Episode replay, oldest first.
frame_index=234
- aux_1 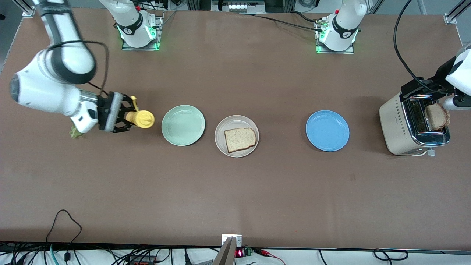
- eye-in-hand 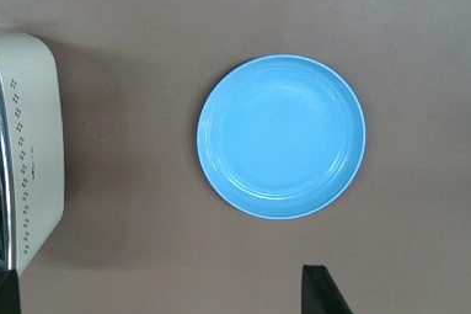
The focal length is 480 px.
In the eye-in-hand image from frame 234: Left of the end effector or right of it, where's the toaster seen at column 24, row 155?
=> Left.
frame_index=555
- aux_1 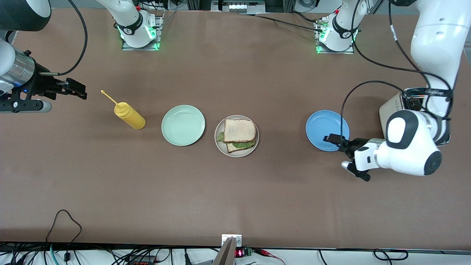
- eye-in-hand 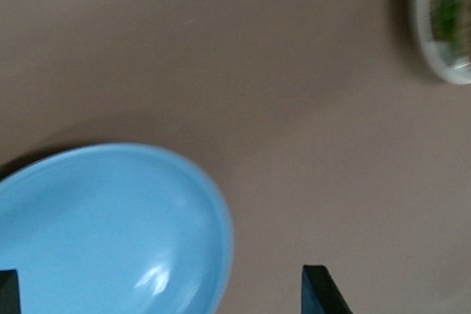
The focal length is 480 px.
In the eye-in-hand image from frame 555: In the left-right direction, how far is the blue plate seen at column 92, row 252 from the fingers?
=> 5.5 centimetres to the left.
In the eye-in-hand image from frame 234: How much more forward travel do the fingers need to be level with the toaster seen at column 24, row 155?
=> About 27.4 centimetres.
